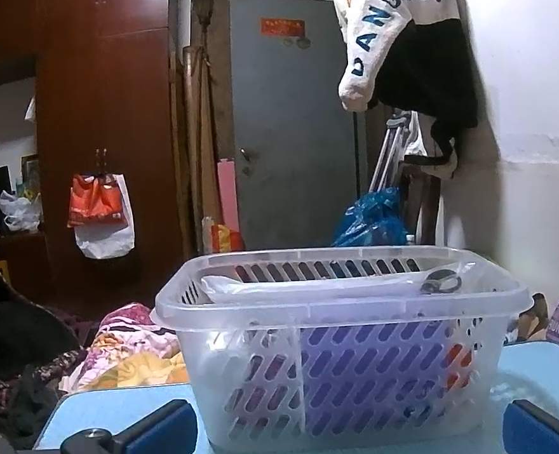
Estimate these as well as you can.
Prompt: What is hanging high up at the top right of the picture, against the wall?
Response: A black and white garment

Prompt: What is the distance between the camera and pixel 211,378 (feet)?
Response: 1.1

Prompt: Need to know the nearer one: the spot at pixel 311,284 or pixel 337,155.
Response: spot at pixel 311,284

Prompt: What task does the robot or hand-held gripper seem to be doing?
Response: Handling items in a plastic basket

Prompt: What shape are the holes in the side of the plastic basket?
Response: Slanted elongated slots

